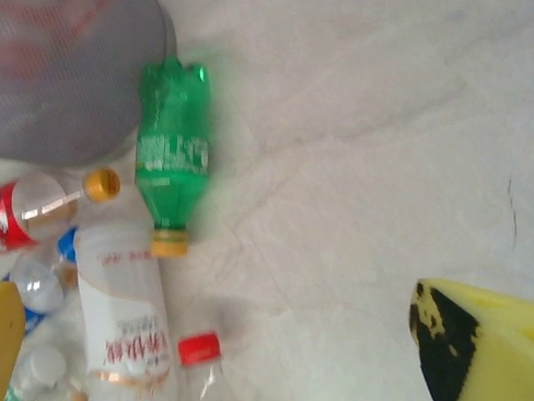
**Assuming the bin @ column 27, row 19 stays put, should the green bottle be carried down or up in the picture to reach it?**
Up.

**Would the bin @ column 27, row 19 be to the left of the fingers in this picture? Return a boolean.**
True

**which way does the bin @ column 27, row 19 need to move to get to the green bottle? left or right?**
Right.

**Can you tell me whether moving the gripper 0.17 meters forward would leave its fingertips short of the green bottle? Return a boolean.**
True

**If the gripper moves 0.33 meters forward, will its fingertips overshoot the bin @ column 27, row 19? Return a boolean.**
True

